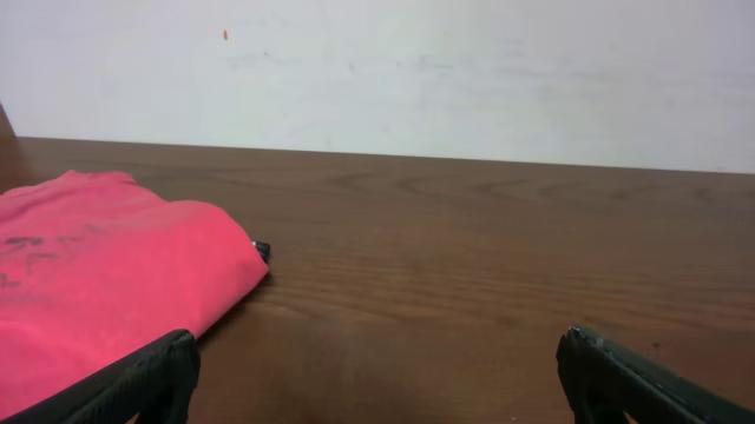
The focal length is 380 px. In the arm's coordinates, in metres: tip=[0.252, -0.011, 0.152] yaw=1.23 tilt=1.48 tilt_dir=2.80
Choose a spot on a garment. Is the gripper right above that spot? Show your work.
Garment: at (130, 265)
Where the gripper would land: below the image
Gap right in the image ≈ -0.165 m
Gap up in the image ≈ 0.140 m
Image right, in the arm's axes = (cos(yaw), sin(yaw)) = (cos(1.23), sin(1.23)) = (0.334, 0.942)
Image up, in the arm's axes = (-sin(yaw), cos(yaw)) = (-0.942, 0.334)
Move = gap right × image right + gap up × image up = -0.165 × (0.334, 0.942) + 0.140 × (-0.942, 0.334) = (-0.187, -0.109) m
New position = tip + move = (0.252, -0.011) + (-0.187, -0.109) = (0.065, -0.120) m
Length of the move = √((-0.187)² + (-0.109)²) = 0.216 m
Lined up (within 0.02 m)? 0.216 ≥ 0.02, so no
